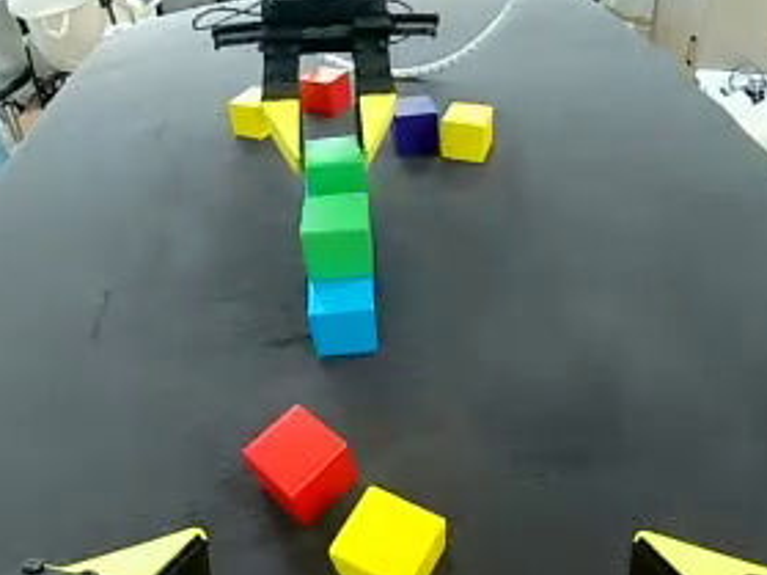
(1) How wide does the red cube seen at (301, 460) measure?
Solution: Around 3.9 cm, I'd say.
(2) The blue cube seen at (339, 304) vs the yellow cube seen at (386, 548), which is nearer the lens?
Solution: Closer: the yellow cube
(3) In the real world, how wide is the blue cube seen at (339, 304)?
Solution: Somewhere near 3.1 cm.
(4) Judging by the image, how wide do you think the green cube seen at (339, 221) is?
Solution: I'd say 3.1 cm.
